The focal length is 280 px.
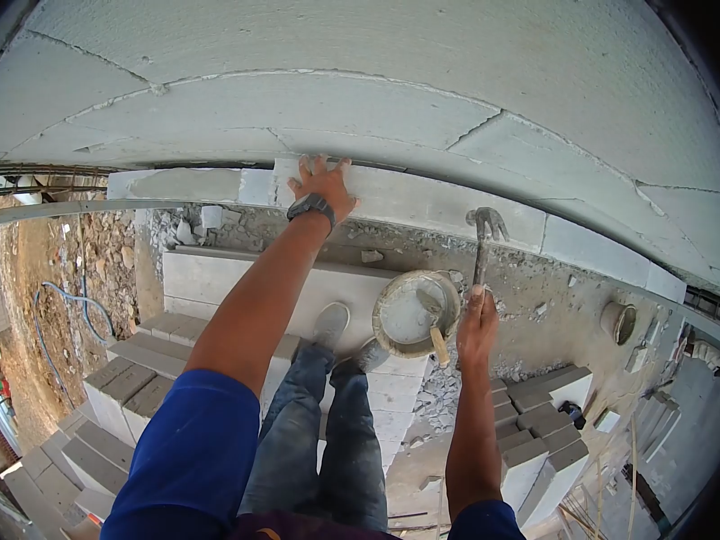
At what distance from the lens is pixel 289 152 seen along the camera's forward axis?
0.590 meters

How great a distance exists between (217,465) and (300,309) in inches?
35.16

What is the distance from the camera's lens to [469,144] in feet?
1.127

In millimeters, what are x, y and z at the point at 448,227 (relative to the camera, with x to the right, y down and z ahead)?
(173, -82, 518)

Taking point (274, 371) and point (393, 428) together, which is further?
point (393, 428)

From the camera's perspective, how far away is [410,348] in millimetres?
871

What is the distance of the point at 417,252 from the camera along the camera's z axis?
118.6 centimetres

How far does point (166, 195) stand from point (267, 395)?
0.763 metres

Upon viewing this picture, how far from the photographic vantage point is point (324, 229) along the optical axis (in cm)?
37.0

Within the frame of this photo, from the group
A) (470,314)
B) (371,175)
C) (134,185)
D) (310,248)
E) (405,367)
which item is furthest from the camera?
(405,367)

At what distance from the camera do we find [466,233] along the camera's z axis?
1.709 feet

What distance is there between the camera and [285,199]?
50.6 cm

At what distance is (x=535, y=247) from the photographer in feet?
1.722

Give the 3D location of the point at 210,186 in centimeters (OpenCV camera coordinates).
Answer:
(-42.2, -24.5, 68.3)

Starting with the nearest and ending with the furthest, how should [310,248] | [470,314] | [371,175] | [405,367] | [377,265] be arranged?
[310,248], [470,314], [371,175], [405,367], [377,265]

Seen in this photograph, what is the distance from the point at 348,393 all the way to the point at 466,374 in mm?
560

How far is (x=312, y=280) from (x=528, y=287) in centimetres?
104.2

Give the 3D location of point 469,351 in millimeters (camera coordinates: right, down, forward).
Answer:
(171, 124, 390)

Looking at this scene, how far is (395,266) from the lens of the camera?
120.7cm

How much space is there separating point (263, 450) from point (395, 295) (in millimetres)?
596

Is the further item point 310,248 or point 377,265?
point 377,265

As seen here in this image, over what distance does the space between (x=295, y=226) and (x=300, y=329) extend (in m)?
0.761

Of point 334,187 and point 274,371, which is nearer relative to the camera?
point 334,187
